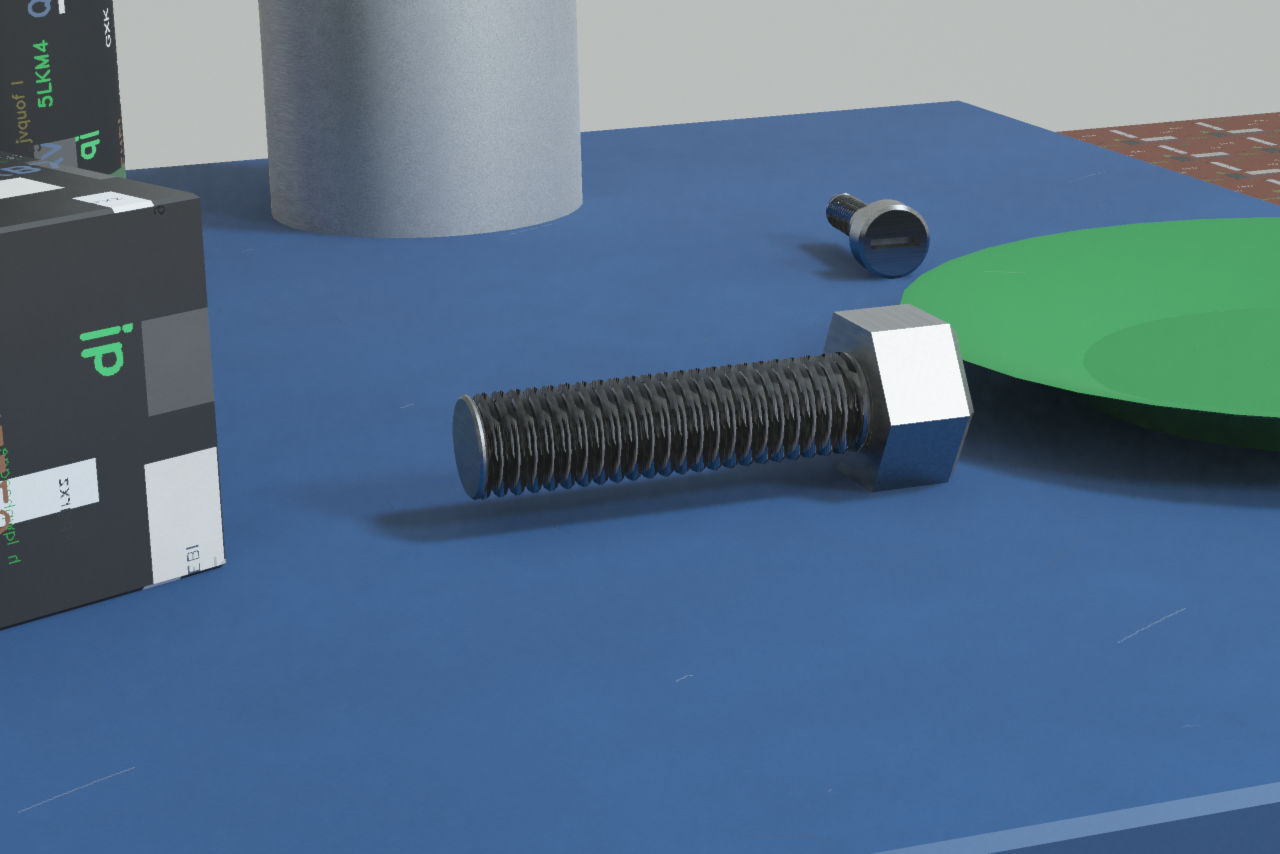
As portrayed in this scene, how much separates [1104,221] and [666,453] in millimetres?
283

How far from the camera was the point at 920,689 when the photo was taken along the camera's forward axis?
16.45 inches

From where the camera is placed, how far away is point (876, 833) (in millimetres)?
368

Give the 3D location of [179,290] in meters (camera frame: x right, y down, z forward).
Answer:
(-0.079, -0.023, 0.464)

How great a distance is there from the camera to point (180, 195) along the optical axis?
46.2cm

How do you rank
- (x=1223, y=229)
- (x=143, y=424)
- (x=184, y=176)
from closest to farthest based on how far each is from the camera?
1. (x=143, y=424)
2. (x=1223, y=229)
3. (x=184, y=176)

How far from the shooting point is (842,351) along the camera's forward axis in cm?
52.1

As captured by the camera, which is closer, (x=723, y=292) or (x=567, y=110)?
(x=723, y=292)

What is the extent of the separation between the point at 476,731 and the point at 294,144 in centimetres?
38.1

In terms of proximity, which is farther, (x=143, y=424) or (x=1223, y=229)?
(x=1223, y=229)

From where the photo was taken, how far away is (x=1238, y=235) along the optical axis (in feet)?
2.15

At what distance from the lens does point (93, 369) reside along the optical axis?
45.6 cm

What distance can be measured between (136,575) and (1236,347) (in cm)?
25.6

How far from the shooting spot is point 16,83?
0.60 m

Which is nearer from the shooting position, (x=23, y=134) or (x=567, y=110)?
(x=23, y=134)

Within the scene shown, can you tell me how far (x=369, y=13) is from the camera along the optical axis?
73.4 cm

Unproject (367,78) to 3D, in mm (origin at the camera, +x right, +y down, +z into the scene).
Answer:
(-74, -95, 740)

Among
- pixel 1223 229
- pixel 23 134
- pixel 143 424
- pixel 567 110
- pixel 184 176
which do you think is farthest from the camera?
pixel 184 176

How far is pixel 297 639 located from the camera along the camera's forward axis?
446 mm

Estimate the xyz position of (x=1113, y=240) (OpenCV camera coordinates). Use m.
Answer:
(0.113, -0.045, 0.651)

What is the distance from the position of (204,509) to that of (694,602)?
0.09 metres

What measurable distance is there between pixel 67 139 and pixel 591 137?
305mm

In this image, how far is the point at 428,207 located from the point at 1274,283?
0.24 metres
